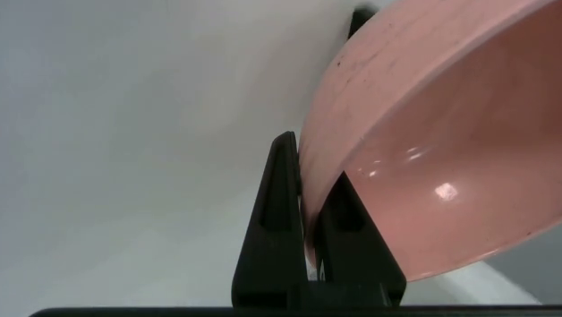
- What distance is the surface at (217, 151) from the camera at?
a) 23.8 centimeters b) 53.0 centimeters c) 35.5 centimeters d) 15.9 centimeters
- d
- I'm wondering how far the surface at (280, 21) is from the pink bowl at (442, 132).
a) 9.6 centimeters b) 15.9 centimeters
- a
- how about the pink bowl at (442, 132), is it farther than 23 centimeters from the camera
a) Yes b) No
- b
- Which of these is closer to the viewer: the surface at (394, 142) or the surface at (221, 66)?
a) the surface at (221, 66) b) the surface at (394, 142)
- a
- Quick one: the surface at (211, 214) or the surface at (280, 21), which is farther out from the camera?
a) the surface at (280, 21) b) the surface at (211, 214)
- b
